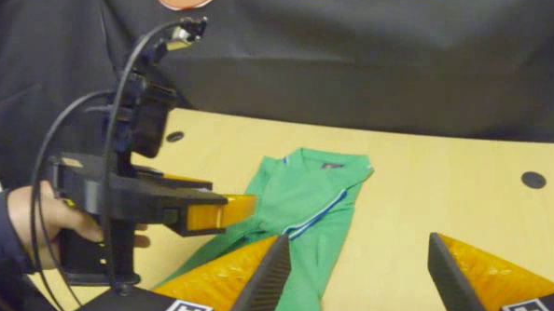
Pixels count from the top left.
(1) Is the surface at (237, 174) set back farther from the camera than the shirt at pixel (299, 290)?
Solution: Yes.
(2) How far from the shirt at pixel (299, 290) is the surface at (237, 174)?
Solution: Roughly 30.9 cm.
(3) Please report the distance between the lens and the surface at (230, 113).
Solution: Roughly 84.3 cm.
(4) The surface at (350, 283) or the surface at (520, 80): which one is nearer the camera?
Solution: The surface at (350, 283).
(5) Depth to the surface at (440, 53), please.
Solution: Roughly 48.0 cm.
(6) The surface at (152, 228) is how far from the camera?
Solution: Roughly 48.8 cm.
